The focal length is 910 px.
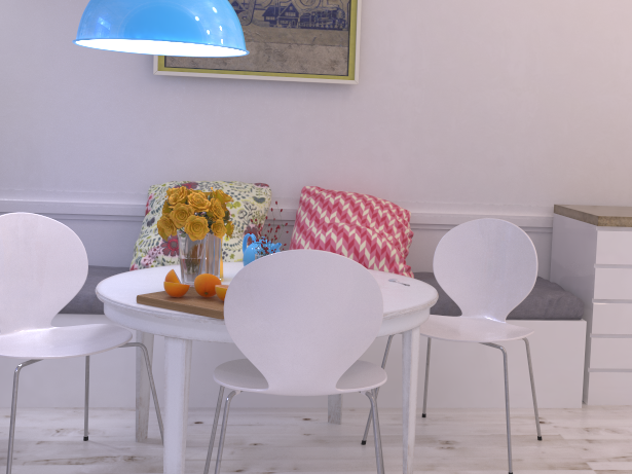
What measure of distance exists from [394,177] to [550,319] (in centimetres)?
110

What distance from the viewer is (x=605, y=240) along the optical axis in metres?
3.90

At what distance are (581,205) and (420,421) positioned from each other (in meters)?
1.52

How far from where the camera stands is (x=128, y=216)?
4489mm

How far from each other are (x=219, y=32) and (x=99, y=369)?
161 centimetres

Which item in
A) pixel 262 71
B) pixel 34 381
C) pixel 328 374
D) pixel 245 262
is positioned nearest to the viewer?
pixel 328 374

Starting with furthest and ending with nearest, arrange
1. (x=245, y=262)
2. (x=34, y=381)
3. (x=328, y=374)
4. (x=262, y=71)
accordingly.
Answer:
(x=262, y=71) → (x=34, y=381) → (x=245, y=262) → (x=328, y=374)

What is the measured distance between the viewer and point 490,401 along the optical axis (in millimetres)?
3908

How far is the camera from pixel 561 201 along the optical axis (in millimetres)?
4577

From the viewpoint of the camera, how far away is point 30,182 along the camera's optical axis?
4.47m

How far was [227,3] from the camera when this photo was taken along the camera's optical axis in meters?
2.99

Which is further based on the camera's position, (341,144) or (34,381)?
(341,144)

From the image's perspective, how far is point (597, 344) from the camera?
3950mm

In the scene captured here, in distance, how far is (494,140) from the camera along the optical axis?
14.9 ft

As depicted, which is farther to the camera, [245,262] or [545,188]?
[545,188]

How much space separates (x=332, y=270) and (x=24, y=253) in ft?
4.21

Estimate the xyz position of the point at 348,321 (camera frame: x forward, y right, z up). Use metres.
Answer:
(2.50, 0.09, -0.23)

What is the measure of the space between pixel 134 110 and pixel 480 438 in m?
2.25

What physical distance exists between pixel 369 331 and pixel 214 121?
7.17 feet

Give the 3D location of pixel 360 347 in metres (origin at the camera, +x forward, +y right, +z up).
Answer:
(2.55, 0.12, -0.31)

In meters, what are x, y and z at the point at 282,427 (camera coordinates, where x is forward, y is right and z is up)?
(3.63, -0.13, -0.74)

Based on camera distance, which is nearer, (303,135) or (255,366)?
(255,366)

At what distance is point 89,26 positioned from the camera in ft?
9.44
